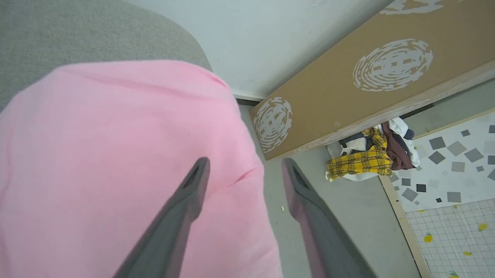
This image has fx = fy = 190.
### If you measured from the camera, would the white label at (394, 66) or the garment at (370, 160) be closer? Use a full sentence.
Between the white label at (394, 66) and the garment at (370, 160), the one that comes first in depth is the white label.

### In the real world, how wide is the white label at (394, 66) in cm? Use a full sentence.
A grasp on the white label at (394, 66) requires a jaw opening of about 11.7 centimeters.

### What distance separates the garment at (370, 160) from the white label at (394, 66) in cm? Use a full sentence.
The distance of the garment at (370, 160) from the white label at (394, 66) is about 57.5 centimeters.

